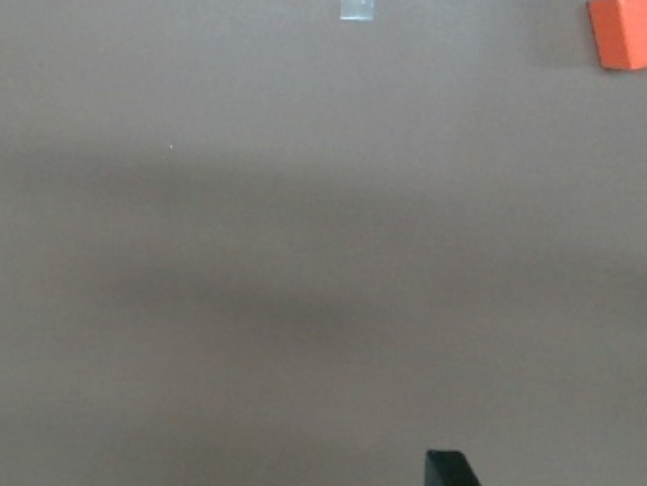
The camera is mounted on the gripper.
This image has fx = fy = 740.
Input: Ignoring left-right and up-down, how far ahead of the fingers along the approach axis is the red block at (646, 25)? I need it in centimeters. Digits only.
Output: 32.5
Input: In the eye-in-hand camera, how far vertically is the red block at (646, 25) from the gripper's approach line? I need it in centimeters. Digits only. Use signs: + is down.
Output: -13.8
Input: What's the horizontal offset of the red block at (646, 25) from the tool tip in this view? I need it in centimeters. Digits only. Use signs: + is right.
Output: +26.2
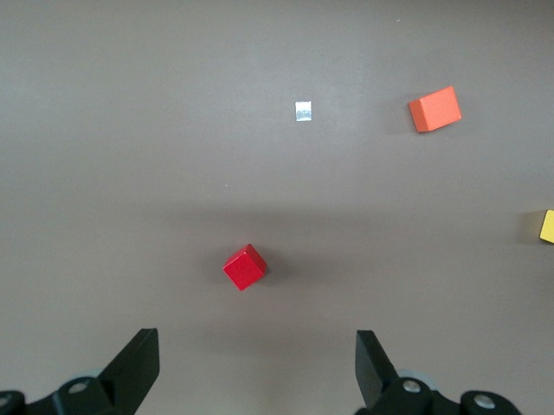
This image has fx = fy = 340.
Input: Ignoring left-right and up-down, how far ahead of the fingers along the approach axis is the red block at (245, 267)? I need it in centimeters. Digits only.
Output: 35.7
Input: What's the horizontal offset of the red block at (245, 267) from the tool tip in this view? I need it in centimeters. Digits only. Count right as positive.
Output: -4.4
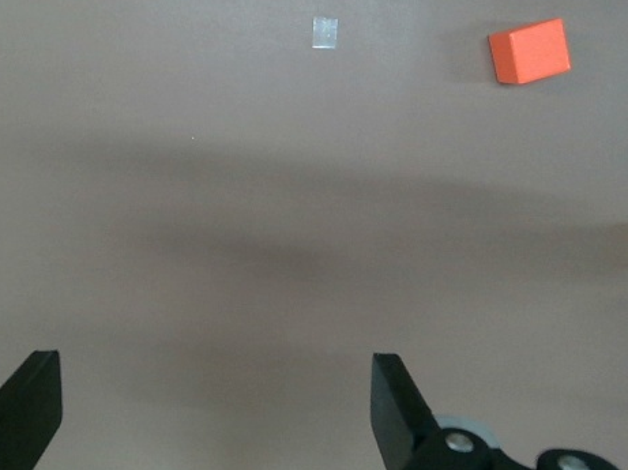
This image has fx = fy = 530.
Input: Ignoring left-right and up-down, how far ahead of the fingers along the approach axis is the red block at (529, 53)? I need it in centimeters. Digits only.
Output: 32.7
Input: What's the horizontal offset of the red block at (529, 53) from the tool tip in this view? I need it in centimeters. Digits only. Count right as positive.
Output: +26.3
